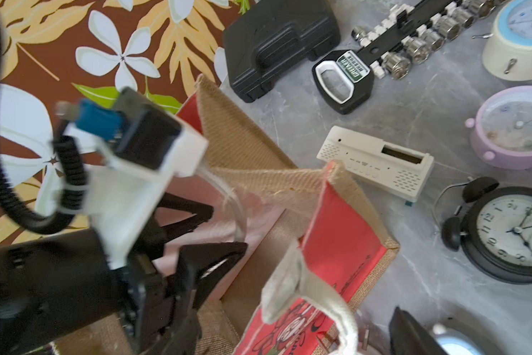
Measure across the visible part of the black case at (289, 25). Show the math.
Physical size ≈ 22.3 cm
Opposite edges: (227, 68), (327, 1)
Size in pixels = sqrt((327 - 227)^2 + (68 - 1)^2) = 120 px
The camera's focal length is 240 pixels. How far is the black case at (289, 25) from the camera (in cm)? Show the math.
Distance = focal length * physical size / size in pixels = 240 * 22.3 / 120 = 44.6 cm
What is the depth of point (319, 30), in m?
0.430
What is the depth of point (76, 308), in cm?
14.0
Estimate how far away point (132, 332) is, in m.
0.159
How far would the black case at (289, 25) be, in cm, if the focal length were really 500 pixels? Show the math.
Distance = focal length * physical size / size in pixels = 500 * 22.3 / 120 = 92.9 cm
